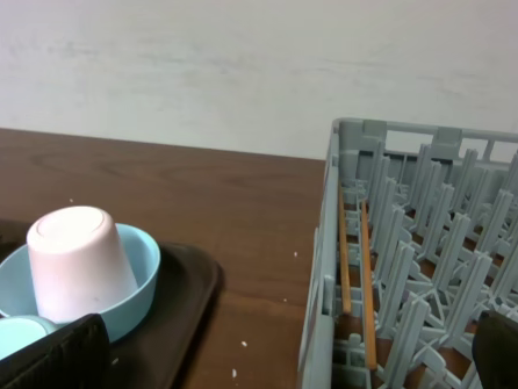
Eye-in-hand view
**Question:** The small pale-blue bowl at (11, 285), relative to the gripper: left side or right side?
**Answer:** Left

**Question:** The white cup at (80, 267), relative to the gripper: left side or right side?
**Answer:** Left

**Question:** Give the along-axis distance from the fingertip plane to the white cup at (80, 267). Use inches. Roughly is fine. Say it as you would aloud.
**Answer:** Five inches

